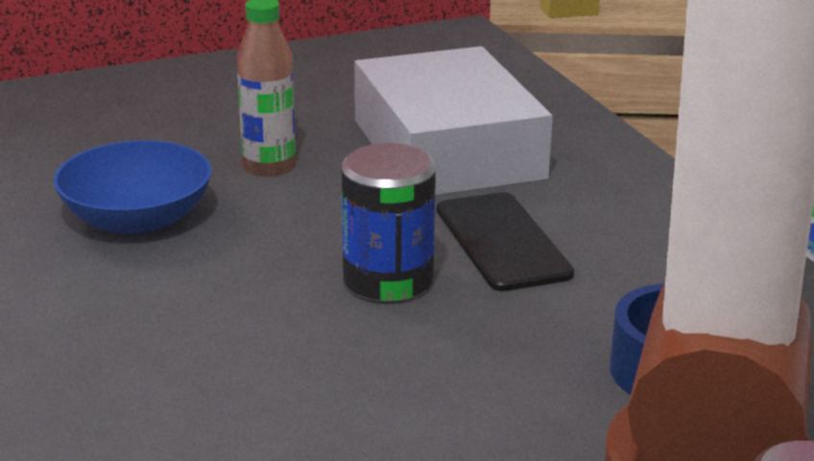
Along the camera's viewing axis, the bowl @ column 132, row 184 is 124 cm out.
The depth at the bottle @ column 266, row 93 is 123 cm.
Measured from the camera, the farther of the spot at column 690, row 83 and the phone @ column 504, row 241 is the phone @ column 504, row 241.
From the bowl @ column 132, row 184 to the box @ column 456, row 116 it is 30 cm.
